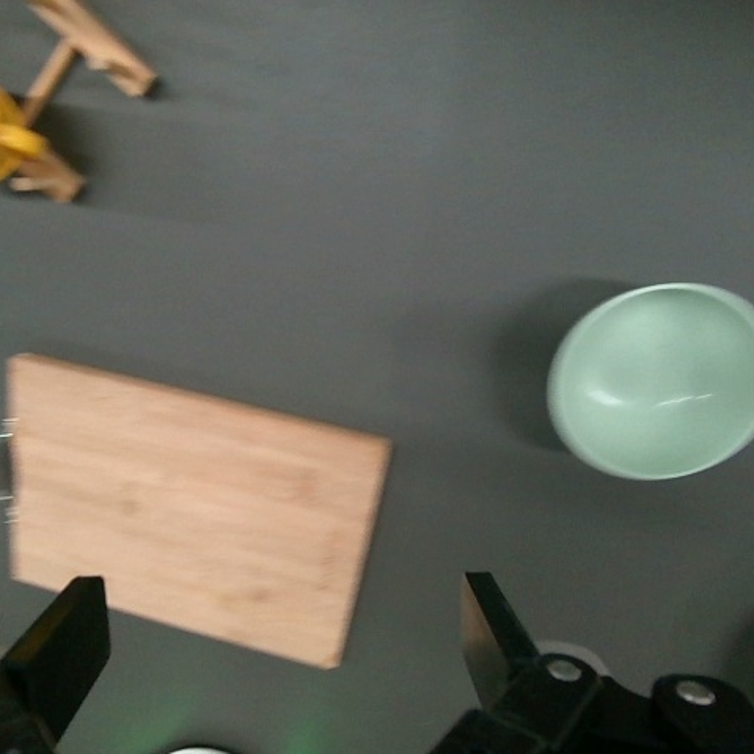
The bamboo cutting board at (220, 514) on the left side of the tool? yes
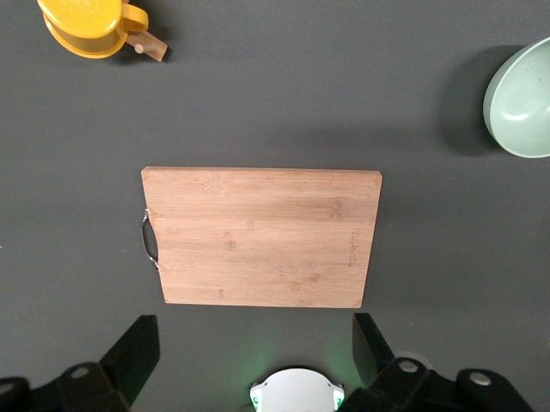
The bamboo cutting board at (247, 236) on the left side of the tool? yes
